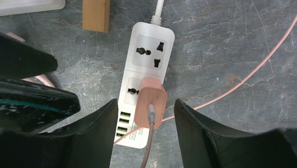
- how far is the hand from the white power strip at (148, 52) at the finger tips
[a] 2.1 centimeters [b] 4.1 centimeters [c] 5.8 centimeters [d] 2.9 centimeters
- [c] 5.8 centimeters
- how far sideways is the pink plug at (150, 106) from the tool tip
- Right 0.4 centimeters.
